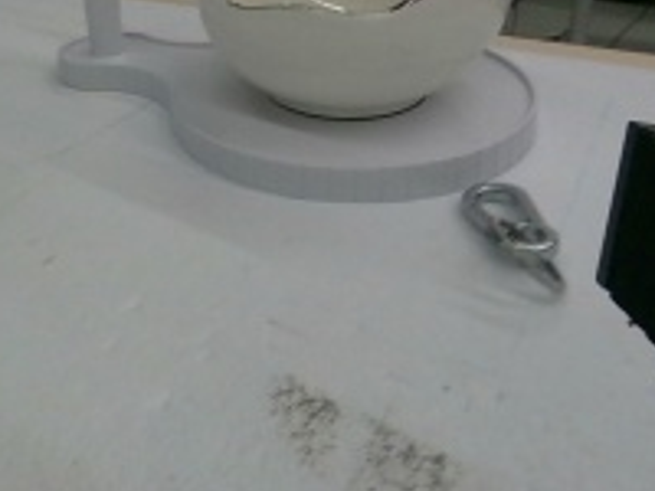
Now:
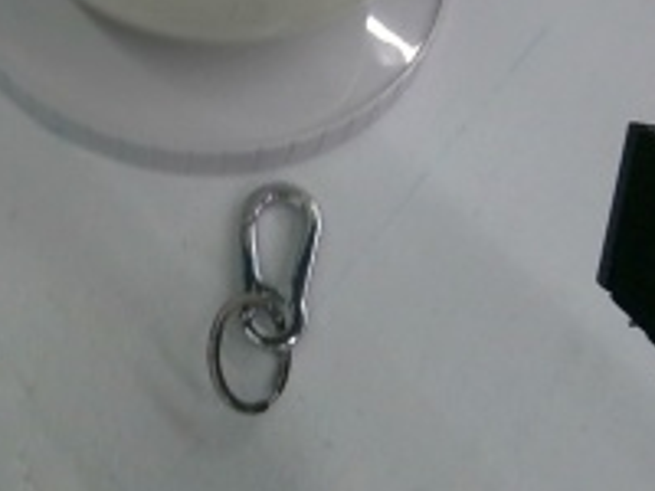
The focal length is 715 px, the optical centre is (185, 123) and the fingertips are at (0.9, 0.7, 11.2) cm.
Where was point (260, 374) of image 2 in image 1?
[535, 285]
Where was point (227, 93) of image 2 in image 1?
[413, 137]
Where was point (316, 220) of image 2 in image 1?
[523, 192]
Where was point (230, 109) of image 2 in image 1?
[421, 142]
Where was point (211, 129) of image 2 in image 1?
[411, 155]
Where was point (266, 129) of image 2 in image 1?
[453, 149]
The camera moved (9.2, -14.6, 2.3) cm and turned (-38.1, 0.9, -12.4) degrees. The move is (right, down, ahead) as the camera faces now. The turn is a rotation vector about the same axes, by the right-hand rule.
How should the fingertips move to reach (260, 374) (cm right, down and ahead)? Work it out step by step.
In image 1: (535, 285)
Lens distortion: small
Without the rotation = (535, 285) rotated by (38.1, -0.9, 12.4) degrees = (545, -132)
Disparity in y = -132 − 374 = -506 px
Pixels from centre = -132 − 123 = -255 px
Depth = (focal length × move down − pixels from centre × move ahead) ÷ disparity = (715 × (-14.6) − (-255) × 2.3) ÷ (-506) = (-10439 − (-586.5)) ÷ (-506) = -9852.5 ÷ (-506) = 19.5 cm
Right of the camera = (x − centre x) × depth ÷ focal length = (260 − 185) × 19.5 ÷ 715 = 2.0 cm
Down from the camera = (y − centre y) × depth ÷ focal length = (374 − 123) × 19.5 ÷ 715 = 6.8 cm
Offset = (right, down, depth) − fingertips = (2.0, 6.8, 19.5) − (0.9, 0.7, 11.2) = (1.1, 6.1, 8.3) cm
Is that point where the fingertips would close? no
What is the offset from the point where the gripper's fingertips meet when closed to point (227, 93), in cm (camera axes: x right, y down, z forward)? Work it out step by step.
In image 1: (413, 137)
Lens distortion: small
Without the rotation = (413, 137) rotated by (38.1, -0.9, 12.4) degrees = (499, -342)
Disparity in y = -342 − 93 = -435 px
Pixels from centre = -342 − 123 = -465 px
Depth = (focal length × move down − pixels from centre × move ahead) ÷ disparity = (715 × (-14.6) − (-465) × 2.3) ÷ (-435) = (-10439 − (-1069.5)) ÷ (-435) = -9369.5 ÷ (-435) = 21.5 cm
Right of the camera = (x − centre x) × depth ÷ focal length = (227 − 185) × 21.5 ÷ 715 = 1.3 cm
Down from the camera = (y − centre y) × depth ÷ focal length = (93 − 123) × 21.5 ÷ 715 = -0.9 cm
Offset = (right, down, depth) − fingertips = (1.3, -0.9, 21.5) − (0.9, 0.7, 11.2) = (0.4, -1.6, 10.3) cm
Is that point where the fingertips would close? no
